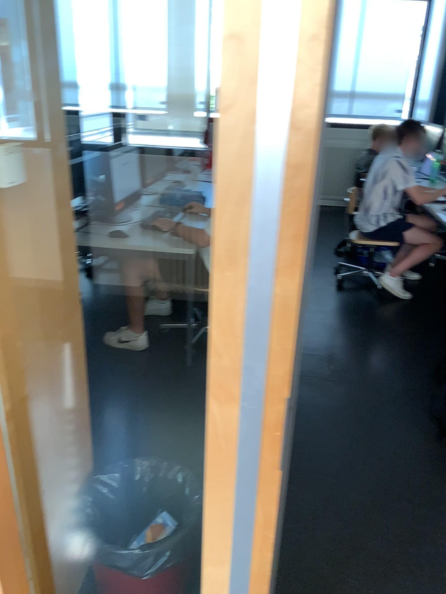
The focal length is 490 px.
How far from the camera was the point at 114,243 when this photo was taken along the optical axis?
275cm

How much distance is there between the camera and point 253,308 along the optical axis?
2.25 ft

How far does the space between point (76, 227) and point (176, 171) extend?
1.67 metres

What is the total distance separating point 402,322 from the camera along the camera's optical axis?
353cm

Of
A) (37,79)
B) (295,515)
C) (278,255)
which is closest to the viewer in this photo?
(278,255)

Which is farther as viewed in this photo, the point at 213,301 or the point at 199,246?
the point at 199,246

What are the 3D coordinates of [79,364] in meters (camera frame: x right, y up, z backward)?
(-0.42, -0.21, -1.43)

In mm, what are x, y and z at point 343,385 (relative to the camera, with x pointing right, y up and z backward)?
(683, -532, -2773)

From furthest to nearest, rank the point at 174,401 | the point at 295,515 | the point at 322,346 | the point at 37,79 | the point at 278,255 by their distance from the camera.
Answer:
the point at 322,346 → the point at 174,401 → the point at 295,515 → the point at 37,79 → the point at 278,255

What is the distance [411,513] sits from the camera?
1951 millimetres

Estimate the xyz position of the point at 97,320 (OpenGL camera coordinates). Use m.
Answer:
(-0.71, -0.17, -2.81)

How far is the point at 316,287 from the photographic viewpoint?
4.19 meters

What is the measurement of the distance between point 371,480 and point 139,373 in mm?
1358

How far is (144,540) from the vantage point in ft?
5.17

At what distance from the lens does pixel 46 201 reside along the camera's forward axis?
118 centimetres

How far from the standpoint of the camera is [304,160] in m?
0.62

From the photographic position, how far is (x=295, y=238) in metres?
0.65

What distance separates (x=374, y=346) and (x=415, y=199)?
1509mm

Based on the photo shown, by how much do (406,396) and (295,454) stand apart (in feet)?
2.81

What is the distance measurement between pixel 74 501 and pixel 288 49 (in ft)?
4.63

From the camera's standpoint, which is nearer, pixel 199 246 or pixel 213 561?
pixel 213 561

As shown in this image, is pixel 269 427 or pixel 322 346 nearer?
pixel 269 427

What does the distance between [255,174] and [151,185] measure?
3590mm
